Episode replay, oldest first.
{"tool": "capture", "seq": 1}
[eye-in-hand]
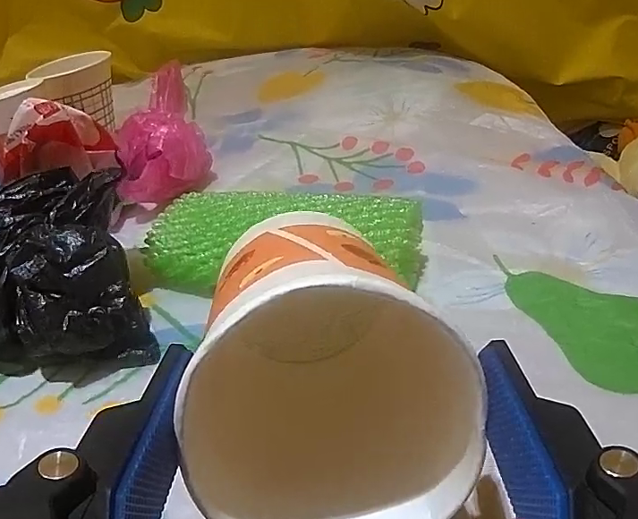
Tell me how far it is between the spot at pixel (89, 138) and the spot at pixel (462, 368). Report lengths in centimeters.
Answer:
24.2cm
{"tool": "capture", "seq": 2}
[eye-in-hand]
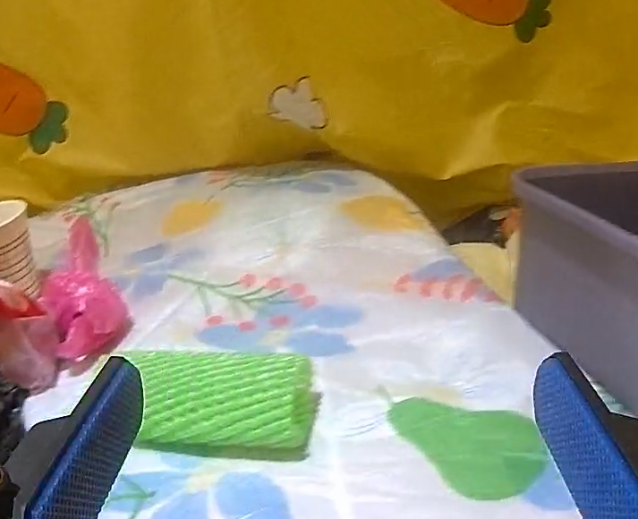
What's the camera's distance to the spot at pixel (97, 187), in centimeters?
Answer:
59.6cm
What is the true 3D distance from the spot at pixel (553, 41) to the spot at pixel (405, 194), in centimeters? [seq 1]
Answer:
35.0cm
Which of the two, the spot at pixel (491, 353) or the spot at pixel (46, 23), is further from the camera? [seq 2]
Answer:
The spot at pixel (46, 23)
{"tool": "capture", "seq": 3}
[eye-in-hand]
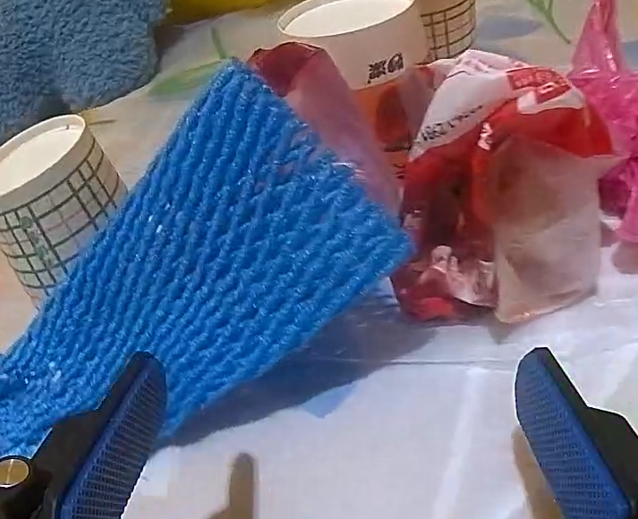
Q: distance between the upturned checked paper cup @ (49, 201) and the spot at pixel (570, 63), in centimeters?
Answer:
27.0cm
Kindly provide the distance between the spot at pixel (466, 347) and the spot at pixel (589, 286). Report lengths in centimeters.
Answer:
4.6cm
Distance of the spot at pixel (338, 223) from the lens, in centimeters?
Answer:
14.2cm
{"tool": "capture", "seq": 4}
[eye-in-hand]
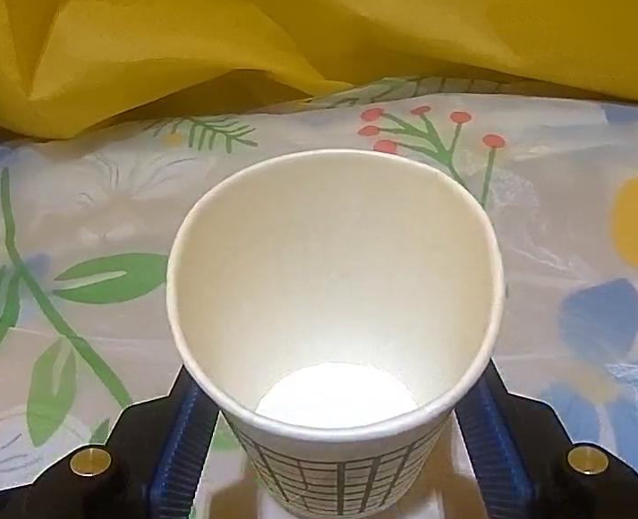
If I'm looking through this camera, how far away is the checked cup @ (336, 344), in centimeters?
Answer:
14.3cm
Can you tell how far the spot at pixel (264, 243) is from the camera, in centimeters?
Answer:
12.2cm
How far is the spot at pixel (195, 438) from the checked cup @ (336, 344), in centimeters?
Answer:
5.5cm
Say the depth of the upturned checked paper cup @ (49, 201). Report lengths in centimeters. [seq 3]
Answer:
16.8cm
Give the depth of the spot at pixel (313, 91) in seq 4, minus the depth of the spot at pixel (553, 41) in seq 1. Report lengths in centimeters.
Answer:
-20.1cm
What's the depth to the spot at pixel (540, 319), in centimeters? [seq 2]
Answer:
31.8cm
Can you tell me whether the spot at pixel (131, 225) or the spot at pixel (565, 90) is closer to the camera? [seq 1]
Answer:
The spot at pixel (131, 225)
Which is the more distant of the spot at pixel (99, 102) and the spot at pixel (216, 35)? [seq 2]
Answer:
The spot at pixel (99, 102)
